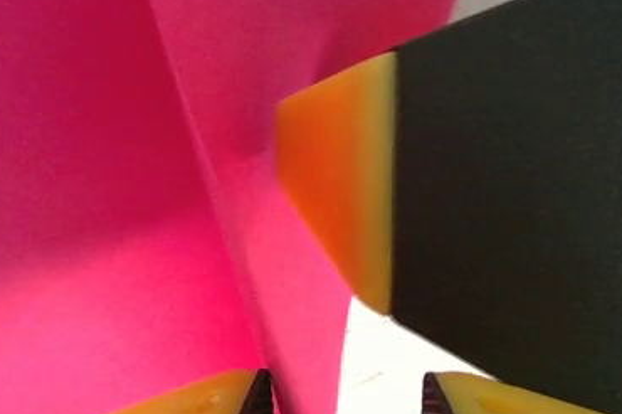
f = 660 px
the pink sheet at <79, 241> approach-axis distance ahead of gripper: 0.024 meters
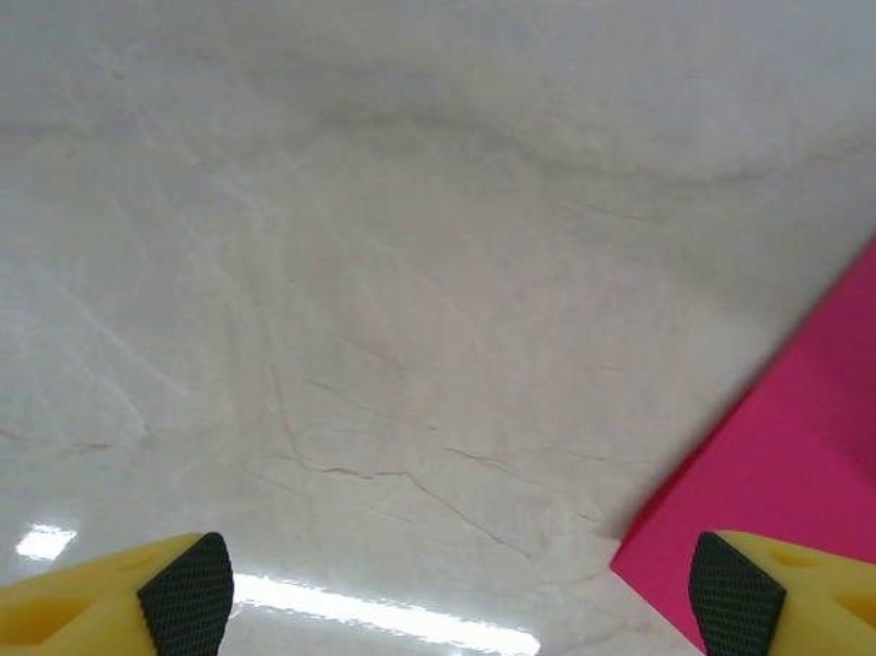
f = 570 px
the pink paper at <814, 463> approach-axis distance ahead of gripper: 0.113 meters
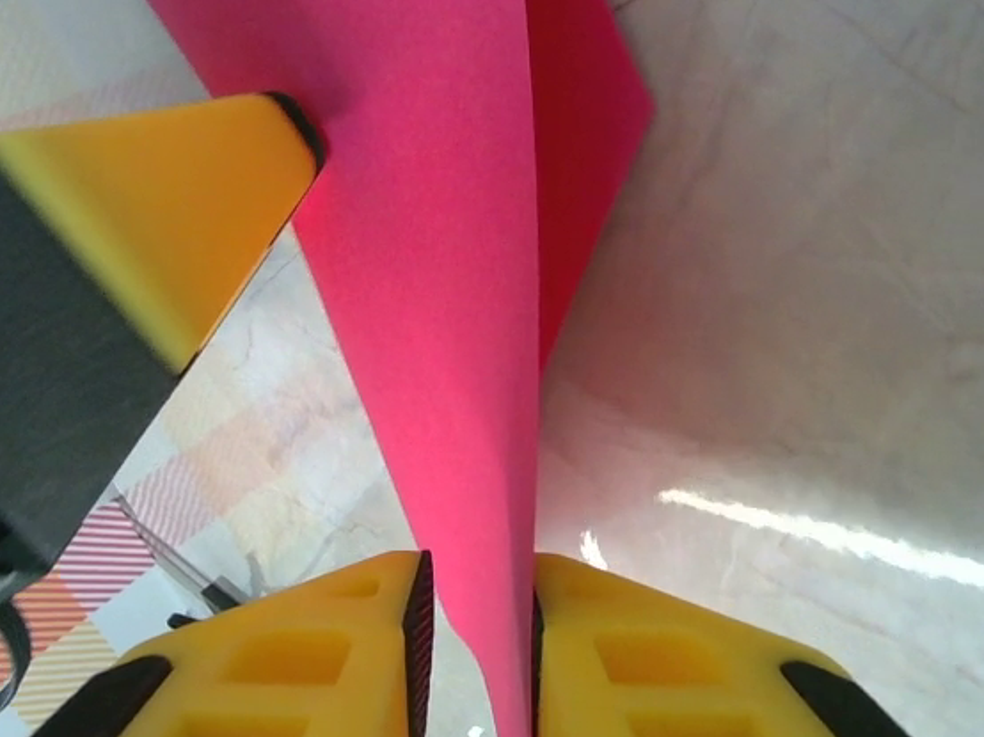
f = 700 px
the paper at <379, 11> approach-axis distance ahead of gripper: 0.038 meters
